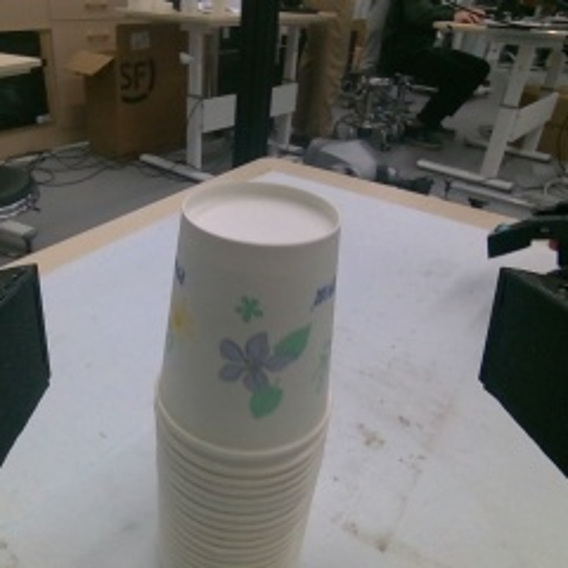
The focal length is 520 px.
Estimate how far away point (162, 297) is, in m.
0.463
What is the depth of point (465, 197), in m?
2.368
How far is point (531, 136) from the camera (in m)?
2.882
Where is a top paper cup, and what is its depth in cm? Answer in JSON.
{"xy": [244, 377], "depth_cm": 16.9}
